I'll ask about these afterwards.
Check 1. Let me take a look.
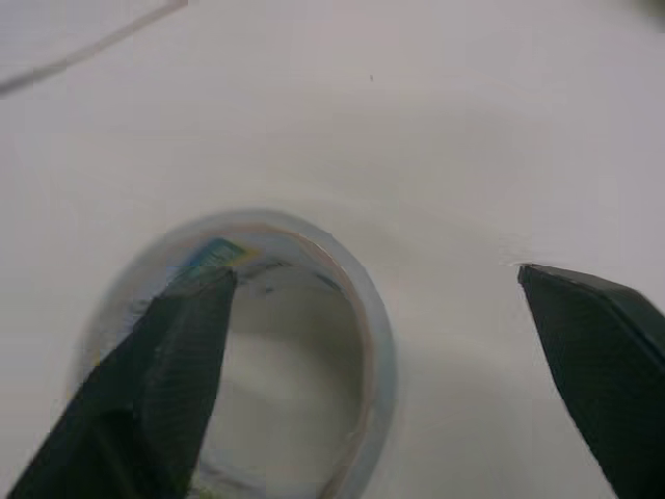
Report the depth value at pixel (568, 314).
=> 81 mm
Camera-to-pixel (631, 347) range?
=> 65 mm
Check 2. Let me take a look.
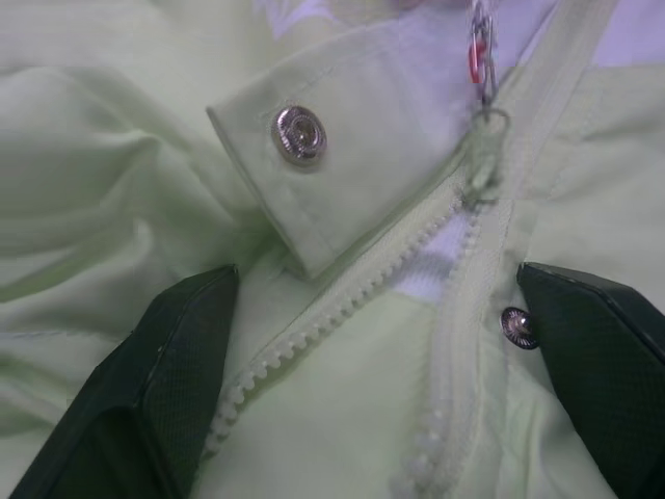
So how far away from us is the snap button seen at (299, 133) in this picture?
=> 85 mm
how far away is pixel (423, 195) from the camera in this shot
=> 106 mm
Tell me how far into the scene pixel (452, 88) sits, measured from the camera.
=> 114 mm
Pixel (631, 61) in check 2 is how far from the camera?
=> 122 mm
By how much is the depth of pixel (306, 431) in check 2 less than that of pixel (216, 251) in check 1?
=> 41 mm
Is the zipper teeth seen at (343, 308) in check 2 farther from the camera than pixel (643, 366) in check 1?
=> yes
